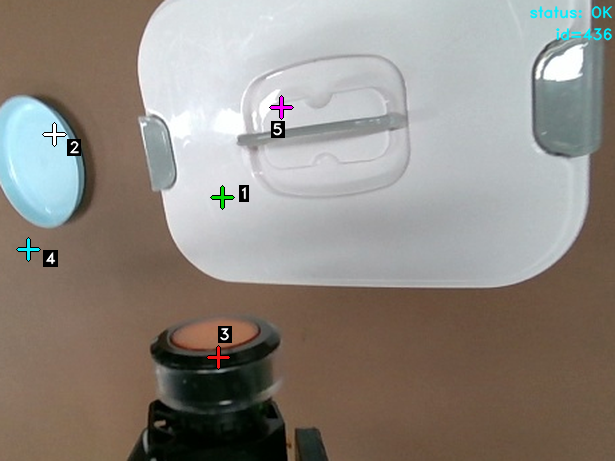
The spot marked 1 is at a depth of 435 mm.
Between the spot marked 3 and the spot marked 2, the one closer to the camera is the spot marked 3.
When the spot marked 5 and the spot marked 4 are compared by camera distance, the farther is the spot marked 4.
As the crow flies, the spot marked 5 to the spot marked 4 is 600 mm.
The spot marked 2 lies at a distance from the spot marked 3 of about 673 mm.
